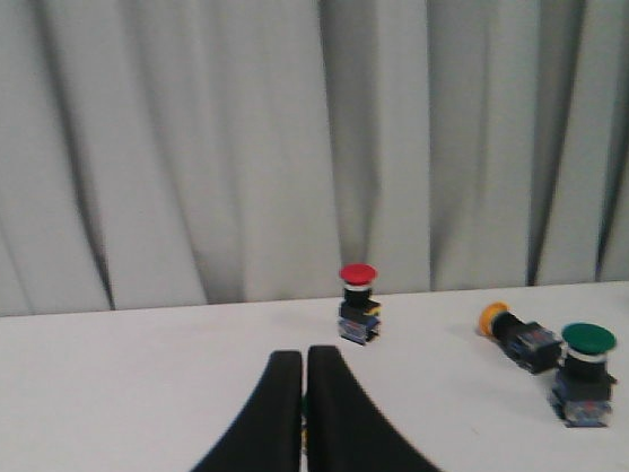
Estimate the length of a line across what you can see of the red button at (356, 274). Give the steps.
Actual span ~ 3.6 cm
Edges: (340, 274), (376, 274)
Span in pixels = 376 - 340 = 36 px
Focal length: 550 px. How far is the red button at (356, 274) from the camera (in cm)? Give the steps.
Depth = focal length * actual span / span in pixels = 550 * 3.6 / 36 = 55.0 cm
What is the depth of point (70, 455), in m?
0.441
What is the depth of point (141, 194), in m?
0.616
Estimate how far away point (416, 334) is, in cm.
58.7
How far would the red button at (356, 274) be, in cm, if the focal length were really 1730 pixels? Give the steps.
Depth = focal length * actual span / span in pixels = 1730 * 3.6 / 36 = 173.0 cm
